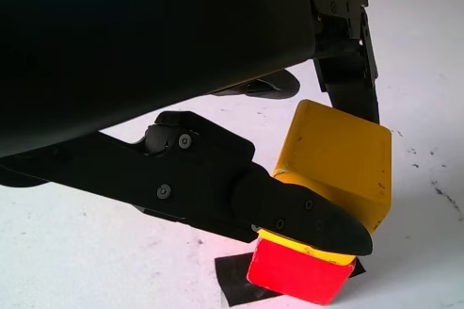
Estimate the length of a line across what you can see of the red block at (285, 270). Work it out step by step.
Real span ≈ 4.5 cm
Opposite edges: (250, 263), (343, 283)
Span in pixels = √((343 − 250)² + (283 − 263)²) = 95 px
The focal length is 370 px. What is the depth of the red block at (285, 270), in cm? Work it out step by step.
Depth = focal length × real span / span in pixels = 370 × 4.5 / 95 = 17.5 cm
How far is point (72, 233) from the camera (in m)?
0.19
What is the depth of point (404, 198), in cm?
26.3
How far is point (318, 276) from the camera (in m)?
0.17
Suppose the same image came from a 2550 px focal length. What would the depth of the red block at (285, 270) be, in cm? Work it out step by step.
Depth = focal length × real span / span in pixels = 2550 × 4.5 / 95 = 120.8 cm
